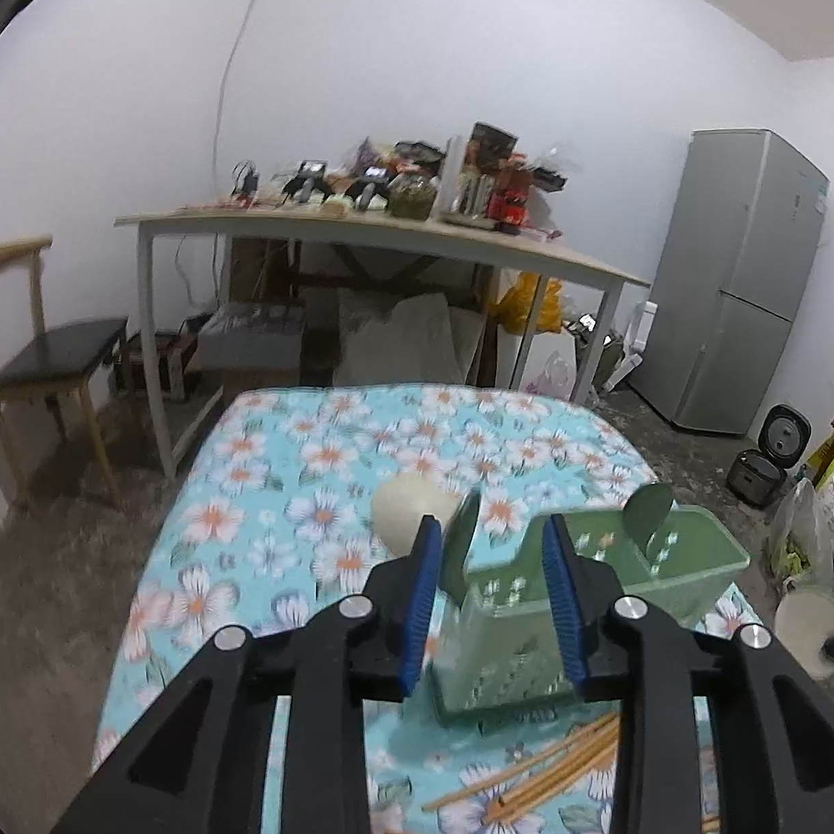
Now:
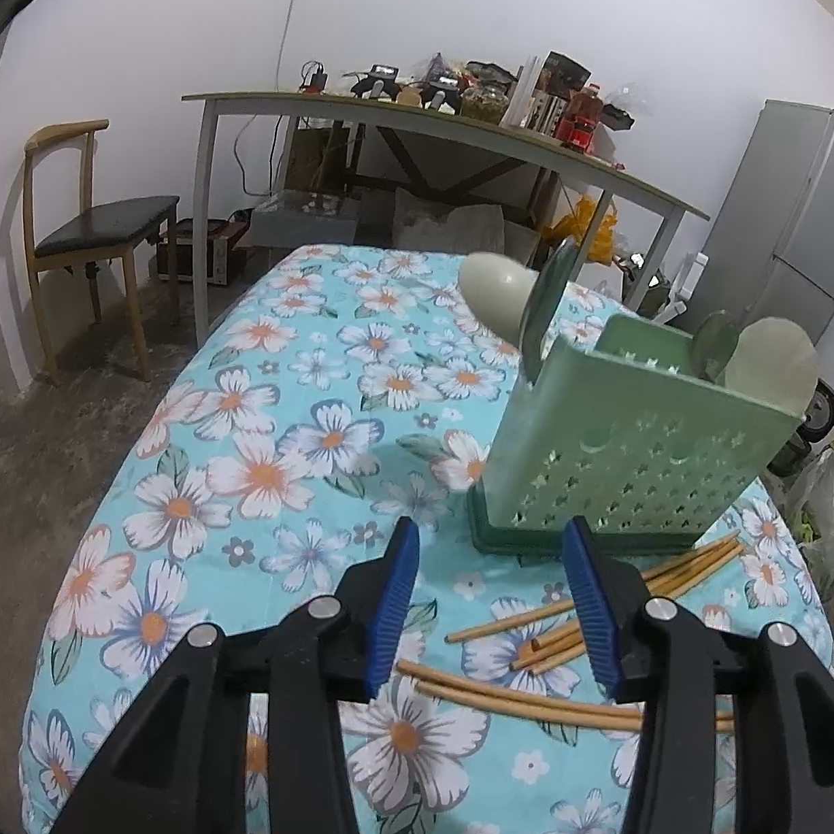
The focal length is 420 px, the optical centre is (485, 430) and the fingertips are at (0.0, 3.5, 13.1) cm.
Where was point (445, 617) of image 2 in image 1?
[420, 790]
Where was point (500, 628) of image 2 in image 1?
[469, 793]
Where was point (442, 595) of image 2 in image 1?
[414, 772]
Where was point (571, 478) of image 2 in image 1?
[511, 673]
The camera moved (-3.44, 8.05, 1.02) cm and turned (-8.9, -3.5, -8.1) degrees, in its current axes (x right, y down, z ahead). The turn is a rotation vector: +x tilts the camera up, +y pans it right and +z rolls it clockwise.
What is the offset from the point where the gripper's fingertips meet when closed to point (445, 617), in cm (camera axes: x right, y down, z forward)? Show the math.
Match in image 1: (420, 790)
Lens distortion: too large to triangulate
Estimated depth ≈ 20.0 cm
Right of the camera ≈ -2.1 cm
Down from the camera ≈ 9.6 cm
Offset = (right, down, depth) - fingertips = (-2.1, 9.6, 20.0) - (0.0, 3.5, 13.1) = (-2.1, 6.1, 6.9) cm
Between the fingers? no
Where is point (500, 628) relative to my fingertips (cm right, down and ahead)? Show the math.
Match in image 1: (469, 793)
Lens distortion: too large to triangulate
Estimated depth ≈ 20.2 cm
Right of the camera ≈ 0.8 cm
Down from the camera ≈ 10.4 cm
Offset = (right, down, depth) - fingertips = (0.8, 10.4, 20.2) - (0.0, 3.5, 13.1) = (0.8, 6.9, 7.1) cm
Between the fingers? no
